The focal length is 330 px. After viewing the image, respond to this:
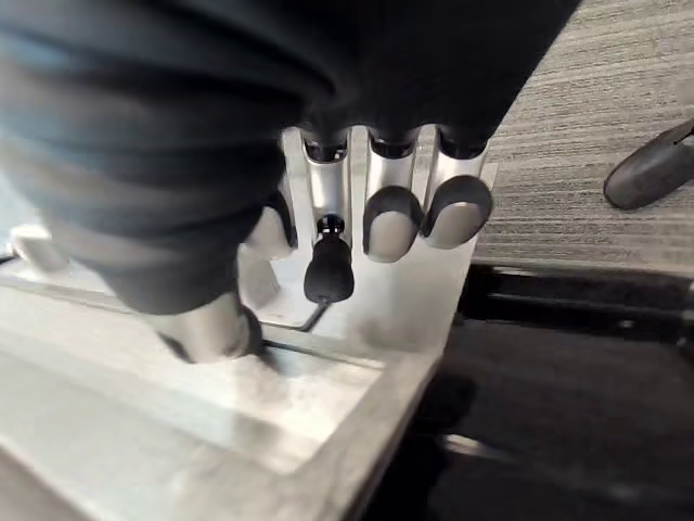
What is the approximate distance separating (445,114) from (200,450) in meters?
0.122

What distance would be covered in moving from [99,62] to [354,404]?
90 mm

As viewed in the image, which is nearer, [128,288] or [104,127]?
[104,127]

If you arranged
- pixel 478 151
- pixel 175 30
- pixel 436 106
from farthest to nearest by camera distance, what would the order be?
1. pixel 478 151
2. pixel 436 106
3. pixel 175 30

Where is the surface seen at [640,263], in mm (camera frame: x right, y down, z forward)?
(438, -16, 474)

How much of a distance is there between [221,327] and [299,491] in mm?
55

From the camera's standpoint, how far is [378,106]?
7.4 cm

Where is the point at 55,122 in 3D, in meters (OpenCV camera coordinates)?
(-0.042, -0.023, 0.048)

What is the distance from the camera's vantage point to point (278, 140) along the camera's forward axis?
0.206 feet

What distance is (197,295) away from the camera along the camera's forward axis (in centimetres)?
8.5

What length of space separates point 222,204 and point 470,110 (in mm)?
56

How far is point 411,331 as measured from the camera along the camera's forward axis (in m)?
0.113

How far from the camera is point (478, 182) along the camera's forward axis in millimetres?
111

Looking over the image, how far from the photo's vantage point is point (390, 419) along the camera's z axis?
3.34 inches

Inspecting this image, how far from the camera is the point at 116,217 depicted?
61mm

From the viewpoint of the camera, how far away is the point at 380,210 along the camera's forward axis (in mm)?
118

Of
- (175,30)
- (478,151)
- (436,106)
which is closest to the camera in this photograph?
(175,30)

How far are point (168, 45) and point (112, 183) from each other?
0.026 meters

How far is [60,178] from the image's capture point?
55 millimetres

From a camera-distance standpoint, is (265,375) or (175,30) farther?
(265,375)

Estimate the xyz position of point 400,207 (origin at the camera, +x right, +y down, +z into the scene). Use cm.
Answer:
(2.2, -2.3, 11.6)

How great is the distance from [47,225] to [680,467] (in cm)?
22.4

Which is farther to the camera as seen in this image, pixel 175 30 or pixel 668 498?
pixel 668 498
